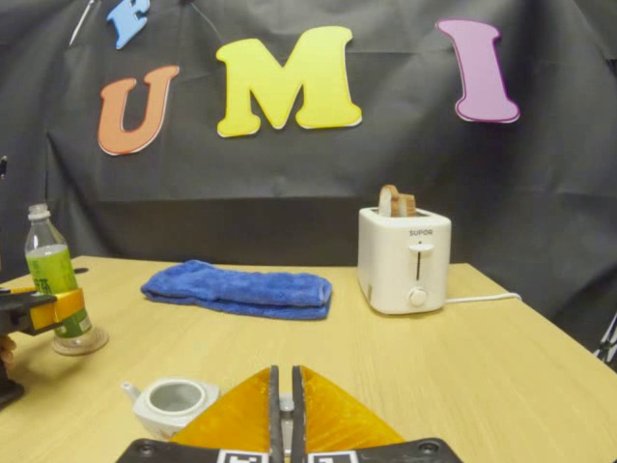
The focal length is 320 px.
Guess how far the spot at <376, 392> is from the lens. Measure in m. approx. 0.262 m
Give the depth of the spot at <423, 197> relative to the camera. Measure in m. approx. 0.630 m
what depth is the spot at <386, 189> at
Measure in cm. approx. 54.7 cm
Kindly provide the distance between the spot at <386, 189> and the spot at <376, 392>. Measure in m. approx. 0.396 m
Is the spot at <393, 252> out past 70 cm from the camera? no
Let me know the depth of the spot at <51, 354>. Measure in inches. approx. 10.6 in
